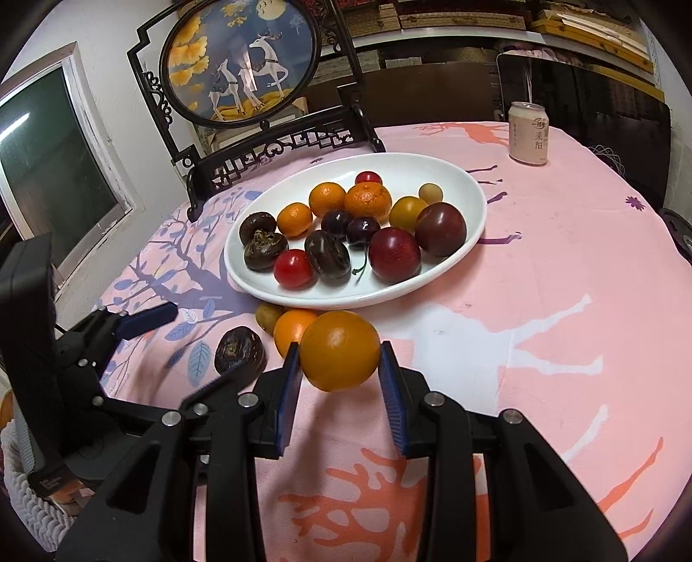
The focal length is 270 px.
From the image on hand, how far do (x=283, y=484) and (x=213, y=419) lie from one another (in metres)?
0.088

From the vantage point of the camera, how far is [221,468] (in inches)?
1.88

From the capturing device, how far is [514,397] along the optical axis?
0.116 metres

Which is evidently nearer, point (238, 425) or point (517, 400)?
point (238, 425)

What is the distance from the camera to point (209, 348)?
0.674 ft

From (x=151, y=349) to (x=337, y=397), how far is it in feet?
0.684

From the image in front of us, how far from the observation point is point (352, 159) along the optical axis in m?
0.331

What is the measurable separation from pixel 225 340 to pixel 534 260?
0.818ft

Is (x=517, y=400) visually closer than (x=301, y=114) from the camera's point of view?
Yes

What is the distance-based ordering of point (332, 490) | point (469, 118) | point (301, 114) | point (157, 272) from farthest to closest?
point (301, 114)
point (469, 118)
point (157, 272)
point (332, 490)

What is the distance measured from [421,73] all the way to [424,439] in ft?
3.860

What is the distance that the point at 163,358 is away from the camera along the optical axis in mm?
208

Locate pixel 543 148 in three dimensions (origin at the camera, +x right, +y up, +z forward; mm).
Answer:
(287, 192, 261)

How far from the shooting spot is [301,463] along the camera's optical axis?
0.124 metres

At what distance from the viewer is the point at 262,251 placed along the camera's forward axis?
0.224 metres

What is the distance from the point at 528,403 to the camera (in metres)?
0.110

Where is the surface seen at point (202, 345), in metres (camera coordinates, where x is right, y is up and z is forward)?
(-0.125, -0.055, 0.210)

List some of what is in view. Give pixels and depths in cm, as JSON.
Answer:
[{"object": "white plate", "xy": [471, 190], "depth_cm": 22.1}, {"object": "pink tablecloth", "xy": [540, 268], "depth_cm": 16.8}, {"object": "orange-yellow fruit", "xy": [339, 349], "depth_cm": 10.6}]
